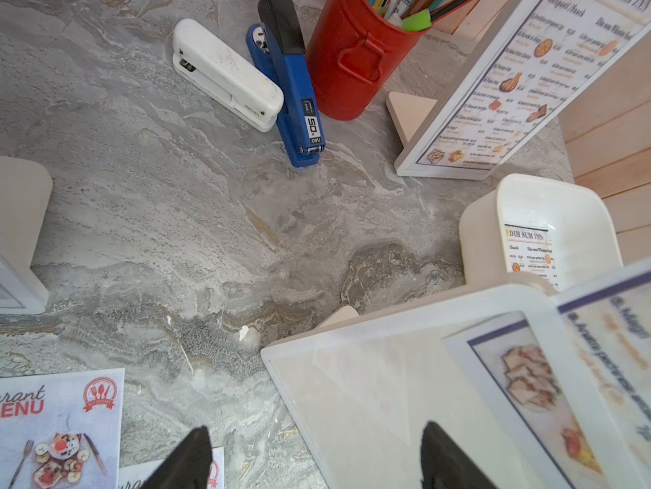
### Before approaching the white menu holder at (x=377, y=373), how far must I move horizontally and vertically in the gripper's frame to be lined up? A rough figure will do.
Right 0.03 m, down 0.04 m.

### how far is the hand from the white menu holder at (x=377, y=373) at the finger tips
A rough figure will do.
0.08 m.

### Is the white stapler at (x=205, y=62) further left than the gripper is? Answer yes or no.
Yes.

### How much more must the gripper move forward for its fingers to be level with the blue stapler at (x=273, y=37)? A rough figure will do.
0.28 m.

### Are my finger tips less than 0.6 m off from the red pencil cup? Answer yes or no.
Yes.

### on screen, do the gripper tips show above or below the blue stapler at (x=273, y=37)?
Below.

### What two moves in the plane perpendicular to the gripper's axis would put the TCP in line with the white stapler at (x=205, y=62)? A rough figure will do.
Left 0.09 m, up 0.12 m.

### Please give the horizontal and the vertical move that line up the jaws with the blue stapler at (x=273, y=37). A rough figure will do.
Left 0.04 m, up 0.14 m.

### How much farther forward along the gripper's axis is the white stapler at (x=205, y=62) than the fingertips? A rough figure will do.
0.24 m.

